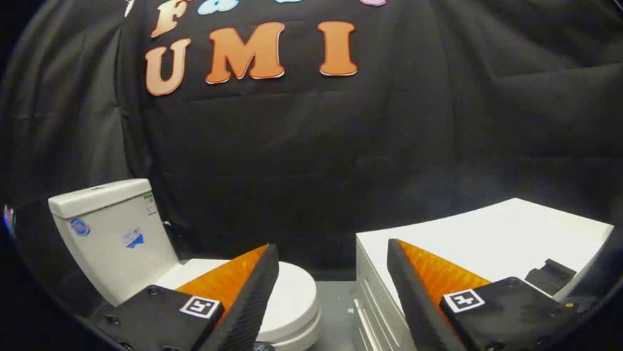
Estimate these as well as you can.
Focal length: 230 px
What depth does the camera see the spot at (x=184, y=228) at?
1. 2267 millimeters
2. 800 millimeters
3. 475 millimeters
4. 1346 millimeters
4.

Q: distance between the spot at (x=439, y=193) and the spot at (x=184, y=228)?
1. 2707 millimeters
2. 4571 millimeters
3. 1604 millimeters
3.

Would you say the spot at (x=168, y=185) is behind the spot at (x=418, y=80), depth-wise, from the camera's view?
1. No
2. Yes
2.

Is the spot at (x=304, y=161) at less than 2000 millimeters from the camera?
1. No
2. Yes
2.

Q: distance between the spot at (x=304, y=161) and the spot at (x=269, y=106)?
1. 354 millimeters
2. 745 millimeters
1.

